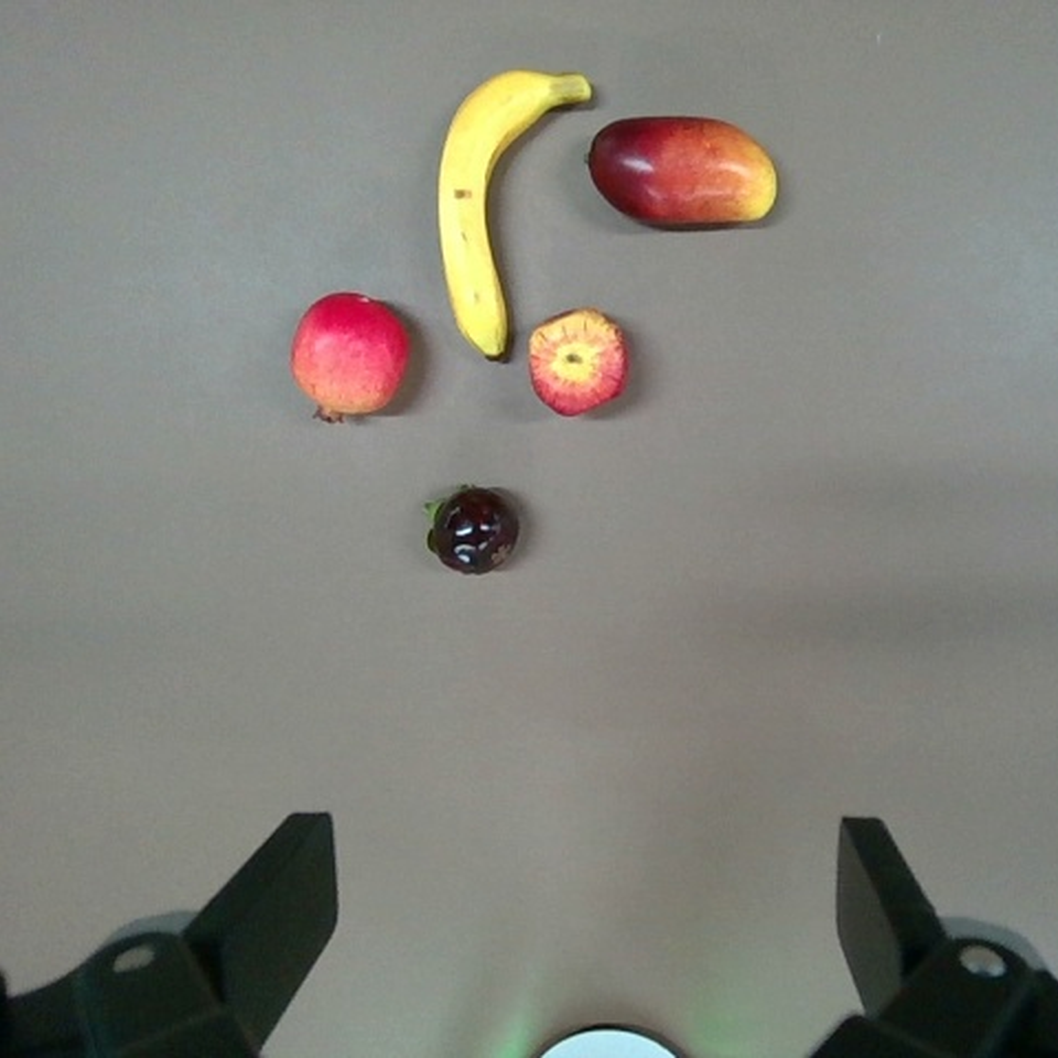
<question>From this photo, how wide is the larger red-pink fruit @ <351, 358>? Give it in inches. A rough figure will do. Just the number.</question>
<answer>3</answer>
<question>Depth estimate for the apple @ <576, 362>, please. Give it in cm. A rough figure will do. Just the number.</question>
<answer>55</answer>
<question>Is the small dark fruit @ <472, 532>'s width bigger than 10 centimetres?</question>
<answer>no</answer>
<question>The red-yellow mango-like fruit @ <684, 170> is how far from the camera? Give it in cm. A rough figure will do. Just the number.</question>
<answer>53</answer>
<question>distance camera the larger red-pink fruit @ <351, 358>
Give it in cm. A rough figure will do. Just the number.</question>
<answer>55</answer>
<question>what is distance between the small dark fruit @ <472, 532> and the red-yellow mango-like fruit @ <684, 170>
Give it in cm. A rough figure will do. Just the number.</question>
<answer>27</answer>
